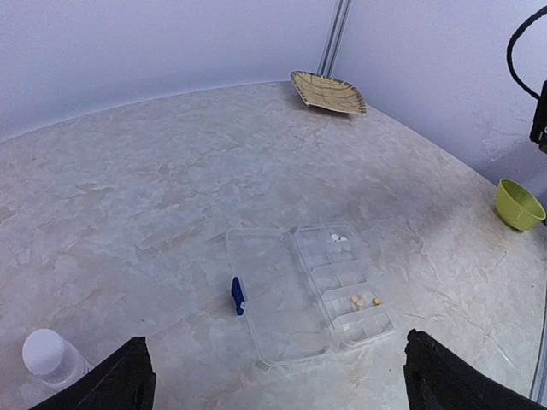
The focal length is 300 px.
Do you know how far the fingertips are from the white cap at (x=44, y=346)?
Looks like 13.2 cm.
